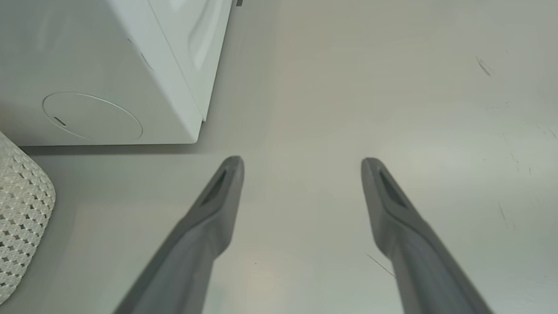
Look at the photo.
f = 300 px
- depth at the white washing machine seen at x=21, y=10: 22.2 cm
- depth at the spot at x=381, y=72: 48.1 cm
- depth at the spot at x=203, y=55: 41.0 cm
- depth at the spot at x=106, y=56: 26.3 cm
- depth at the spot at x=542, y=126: 41.0 cm
